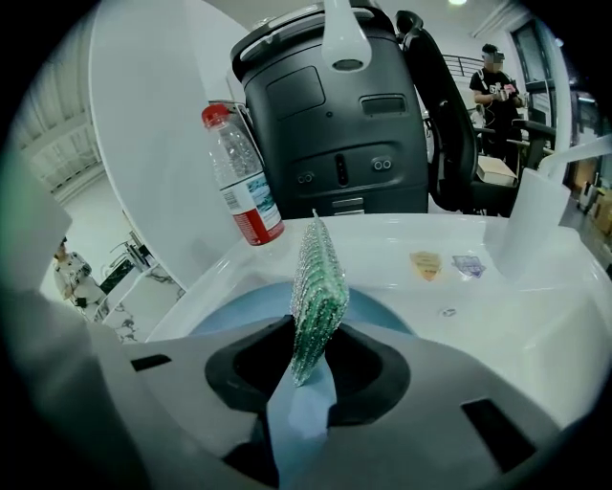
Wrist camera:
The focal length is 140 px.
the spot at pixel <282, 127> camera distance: 0.36 metres
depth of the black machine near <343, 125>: 0.32 metres
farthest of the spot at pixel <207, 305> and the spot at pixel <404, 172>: the spot at pixel <404, 172>
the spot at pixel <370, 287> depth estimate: 0.15 metres
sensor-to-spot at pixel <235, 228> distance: 0.33 metres
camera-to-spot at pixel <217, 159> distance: 0.15 metres
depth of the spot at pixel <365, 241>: 0.19 metres
